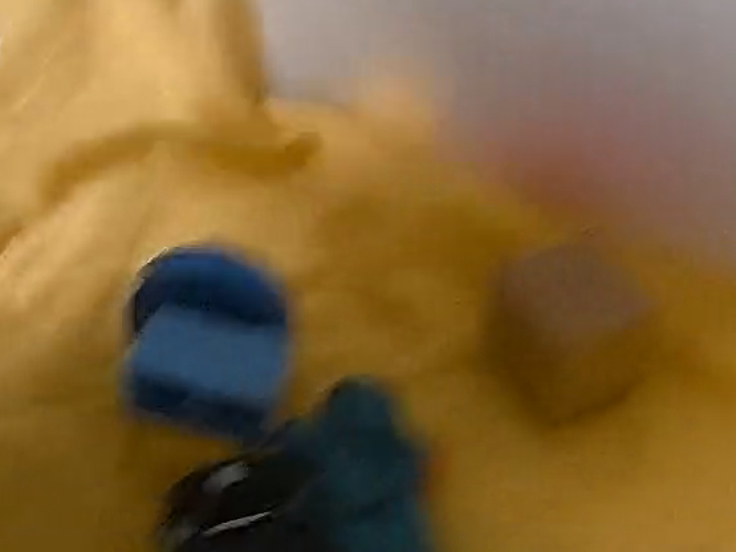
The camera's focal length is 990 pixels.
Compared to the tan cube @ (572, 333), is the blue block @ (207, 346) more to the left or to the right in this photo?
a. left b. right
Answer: a. left
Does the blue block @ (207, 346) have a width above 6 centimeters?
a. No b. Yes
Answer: a. No
